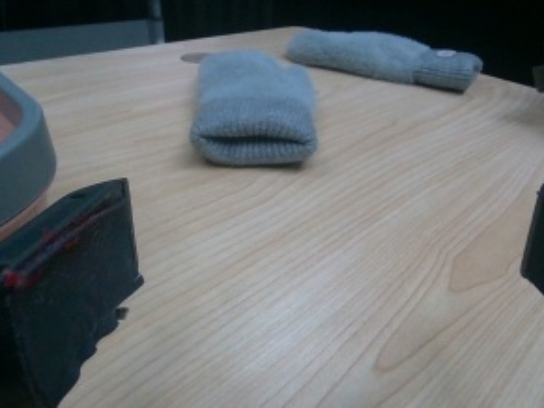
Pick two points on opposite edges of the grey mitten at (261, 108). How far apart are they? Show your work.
Actual span ≈ 8.0 cm
Edges: (199, 108), (313, 108)
Span in the image = 313 − 199 = 114 px
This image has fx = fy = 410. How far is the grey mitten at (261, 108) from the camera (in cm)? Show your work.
Depth = focal length × actual span / span in the image = 410 × 8.0 / 114 = 28.8 cm
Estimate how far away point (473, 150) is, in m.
0.31
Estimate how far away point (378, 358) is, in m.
0.15
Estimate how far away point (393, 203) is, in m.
0.24
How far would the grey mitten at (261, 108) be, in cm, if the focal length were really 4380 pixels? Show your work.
Depth = focal length × actual span / span in the image = 4380 × 8.0 / 114 = 307.4 cm
